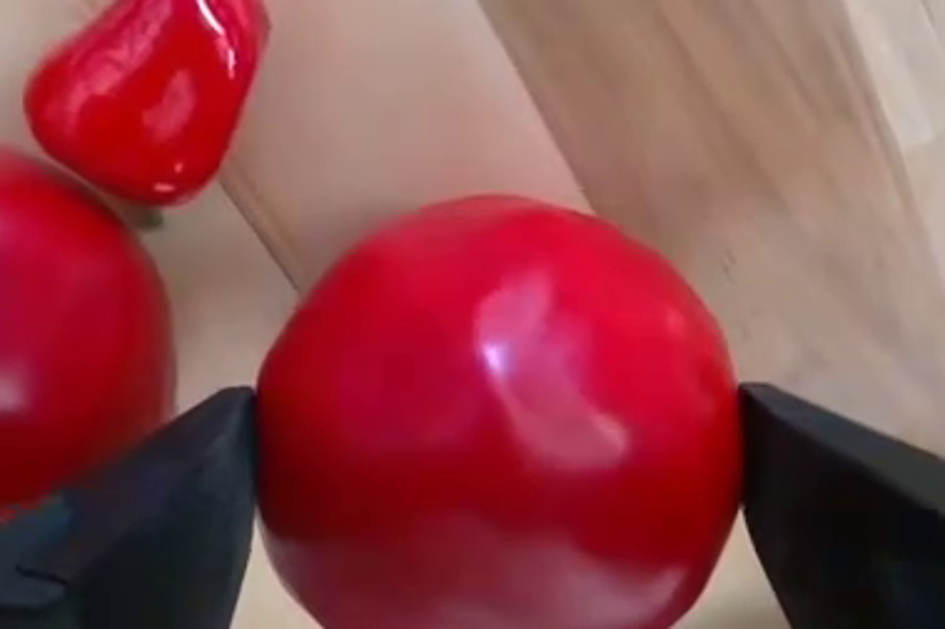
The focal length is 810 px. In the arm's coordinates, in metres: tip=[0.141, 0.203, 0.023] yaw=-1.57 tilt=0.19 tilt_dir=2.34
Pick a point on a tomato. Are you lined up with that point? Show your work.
Tomato: pixel (499, 420)
Spot straight below the gripper: (509, 420)
Offset right in the image ~ -0.001 m
Offset up in the image ~ 0.013 m
Image right, in the arm's axes = (cos(yaw), sin(yaw)) = (cos(-1.57), sin(-1.57)) = (0.001, -1.000)
Image up, in the arm's axes = (-sin(yaw), cos(yaw)) = (1.000, 0.001)
Move = offset right * image right + offset up * image up = -0.001 * (0.001, -1.000) + 0.013 * (1.000, 0.001) = (0.013, 0.001) m
Target = tip + move = (0.141, 0.203) + (0.013, 0.001) = (0.154, 0.204) m
Length of the move = sqrt(0.013**2 + 0.001**2) = 0.013 m
Lined up (within 0.02 m)? 0.013 < 0.02, so yes
